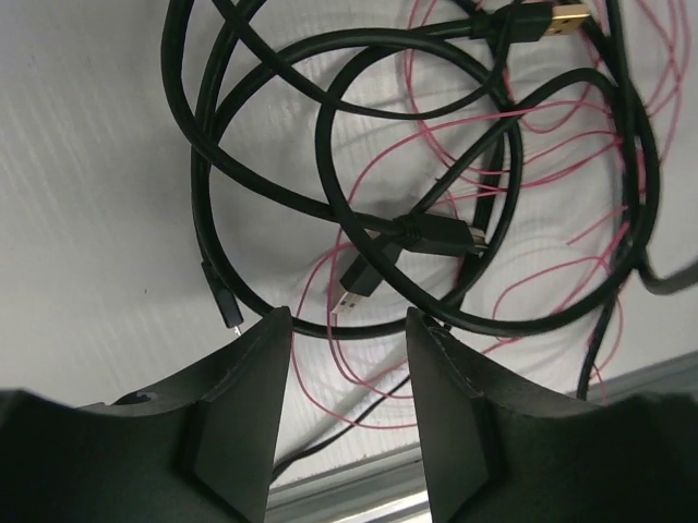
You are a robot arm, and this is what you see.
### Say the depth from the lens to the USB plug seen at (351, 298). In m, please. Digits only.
0.194

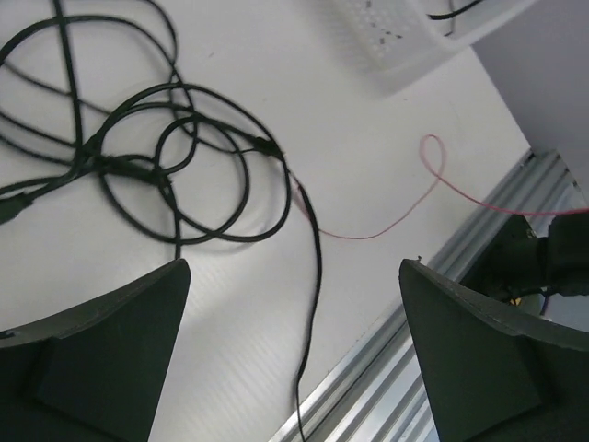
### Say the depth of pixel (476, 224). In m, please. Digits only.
0.500

